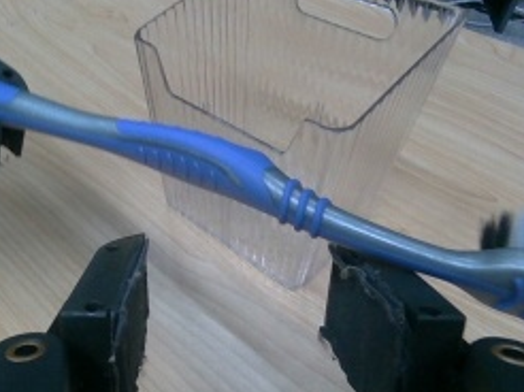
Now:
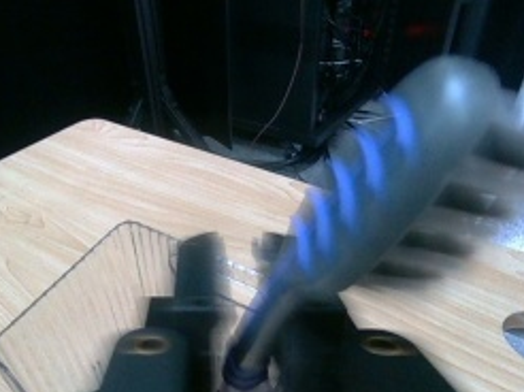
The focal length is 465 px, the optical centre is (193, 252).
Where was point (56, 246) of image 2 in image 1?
hidden
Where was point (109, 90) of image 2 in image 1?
out of view
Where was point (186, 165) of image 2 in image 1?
out of view
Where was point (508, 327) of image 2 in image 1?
out of view
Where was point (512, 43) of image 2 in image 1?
out of view
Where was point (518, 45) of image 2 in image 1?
out of view
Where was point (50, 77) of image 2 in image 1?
out of view
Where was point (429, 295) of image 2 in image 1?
[515, 107]
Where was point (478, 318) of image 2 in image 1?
out of view
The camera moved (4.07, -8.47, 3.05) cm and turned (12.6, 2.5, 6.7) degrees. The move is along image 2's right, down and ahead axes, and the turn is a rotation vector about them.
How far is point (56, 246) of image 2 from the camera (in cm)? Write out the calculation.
In image 1: hidden, so can't triangulate
Depth ≈ 41.5 cm
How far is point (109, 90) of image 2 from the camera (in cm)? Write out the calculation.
In image 1: out of view, so can't triangulate
Depth ≈ 133.5 cm
